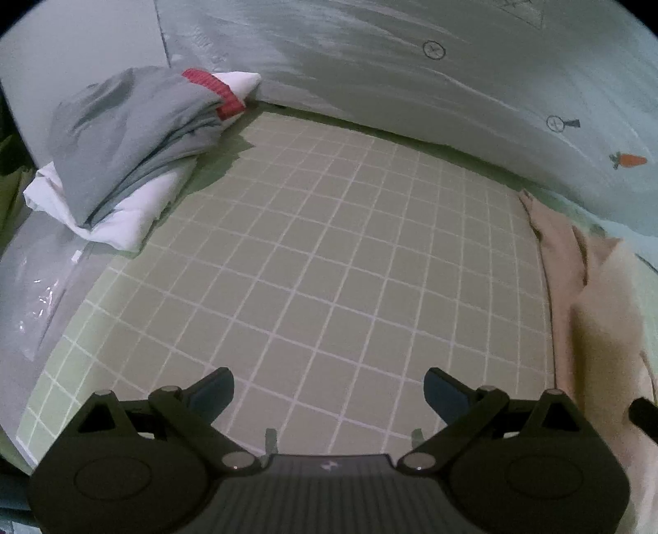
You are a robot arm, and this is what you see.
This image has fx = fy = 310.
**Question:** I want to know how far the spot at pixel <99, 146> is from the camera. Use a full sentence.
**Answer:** The distance between the lens and the spot at pixel <99, 146> is 270 mm.

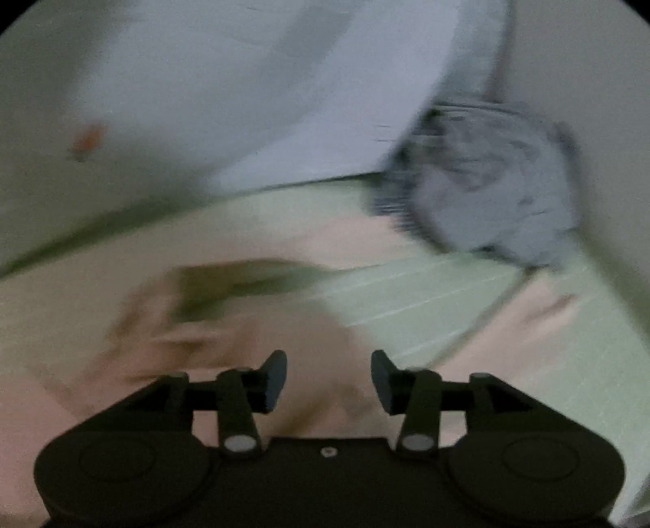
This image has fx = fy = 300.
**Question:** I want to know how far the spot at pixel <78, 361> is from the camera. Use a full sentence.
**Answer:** The distance between the lens and the spot at pixel <78, 361> is 211 mm.

